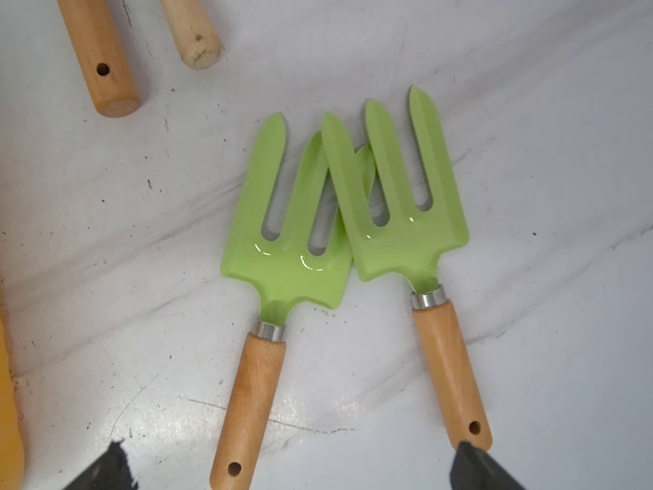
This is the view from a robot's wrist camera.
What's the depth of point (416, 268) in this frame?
It's 8.1in away.
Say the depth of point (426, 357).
I'd estimate 8.0in.
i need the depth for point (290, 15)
Roughly 8.0in.
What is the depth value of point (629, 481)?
Its depth is about 9.5in.
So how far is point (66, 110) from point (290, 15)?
Straight line: 5.1in.
